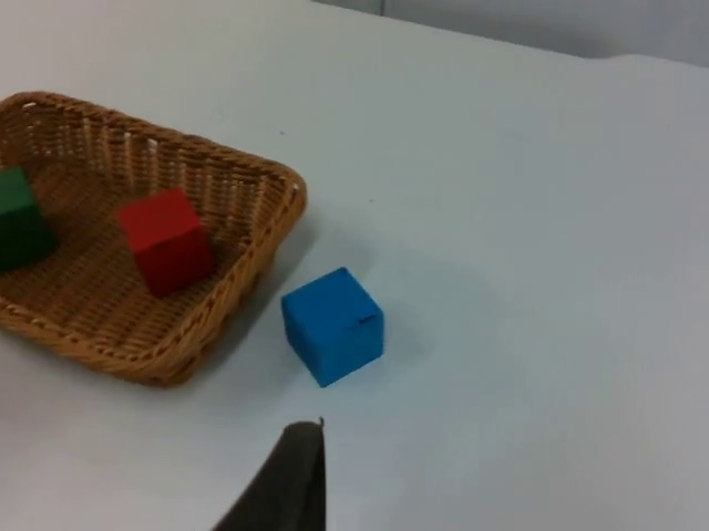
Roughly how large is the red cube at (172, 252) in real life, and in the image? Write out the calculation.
Physical size ≈ 6.7 cm
Opposite edges: (147, 198), (187, 284)
Size in pixels = √((187 − 147)² + (284 − 198)²) = 95 px
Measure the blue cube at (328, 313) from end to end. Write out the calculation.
Physical size ≈ 6.5 cm
Opposite edges: (311, 282), (358, 368)
Size in pixels = √((358 − 311)² + (368 − 282)²) = 98 px
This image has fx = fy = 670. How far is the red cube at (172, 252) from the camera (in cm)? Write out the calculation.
Distance from the camera = focal length × physical size / size in pixels = 670 × 6.7 / 95 = 47.3 cm
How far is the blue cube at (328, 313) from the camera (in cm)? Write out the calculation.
Distance from the camera = focal length × physical size / size in pixels = 670 × 6.5 / 98 = 44.4 cm
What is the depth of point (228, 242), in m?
0.522
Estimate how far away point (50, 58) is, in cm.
72.4
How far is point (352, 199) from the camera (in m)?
0.568
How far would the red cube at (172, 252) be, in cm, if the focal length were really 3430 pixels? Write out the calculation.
Distance from the camera = focal length × physical size / size in pixels = 3430 × 6.7 / 95 = 241.9 cm
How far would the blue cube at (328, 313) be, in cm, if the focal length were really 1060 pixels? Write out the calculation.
Distance from the camera = focal length × physical size / size in pixels = 1060 × 6.5 / 98 = 70.3 cm
